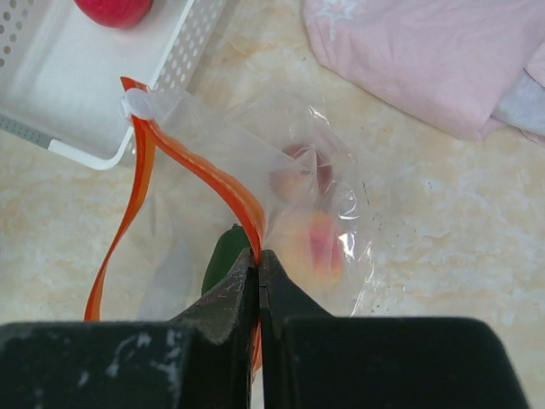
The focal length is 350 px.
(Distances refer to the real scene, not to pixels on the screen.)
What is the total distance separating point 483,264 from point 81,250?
0.421 m

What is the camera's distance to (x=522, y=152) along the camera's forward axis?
361 millimetres

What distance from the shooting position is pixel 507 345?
0.346 meters

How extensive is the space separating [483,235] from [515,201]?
0.048 meters

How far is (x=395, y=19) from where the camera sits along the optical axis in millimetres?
327

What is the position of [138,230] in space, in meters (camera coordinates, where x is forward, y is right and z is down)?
(0.374, -0.144, 0.028)

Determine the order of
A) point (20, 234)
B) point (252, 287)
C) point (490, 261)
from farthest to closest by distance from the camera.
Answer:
point (20, 234)
point (490, 261)
point (252, 287)

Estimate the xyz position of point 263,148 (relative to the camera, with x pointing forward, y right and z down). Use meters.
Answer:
(0.373, -0.010, -0.059)

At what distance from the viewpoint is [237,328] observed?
0.071 meters

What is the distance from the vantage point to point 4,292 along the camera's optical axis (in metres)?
0.375

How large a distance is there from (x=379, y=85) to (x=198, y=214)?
0.226 metres

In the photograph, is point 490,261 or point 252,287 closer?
point 252,287

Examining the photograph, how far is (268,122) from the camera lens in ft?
1.234

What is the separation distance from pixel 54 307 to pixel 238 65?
0.329 metres

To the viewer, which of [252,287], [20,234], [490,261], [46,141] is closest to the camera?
[252,287]

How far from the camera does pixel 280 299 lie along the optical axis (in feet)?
0.295

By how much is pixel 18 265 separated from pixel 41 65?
0.225 metres

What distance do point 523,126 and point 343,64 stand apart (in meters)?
0.182

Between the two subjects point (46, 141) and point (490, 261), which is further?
point (490, 261)

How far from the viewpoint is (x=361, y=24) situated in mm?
338

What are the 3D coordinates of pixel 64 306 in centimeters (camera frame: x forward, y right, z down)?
(37.1, -22.5, 11.0)

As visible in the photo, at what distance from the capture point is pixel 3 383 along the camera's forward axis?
0.098ft
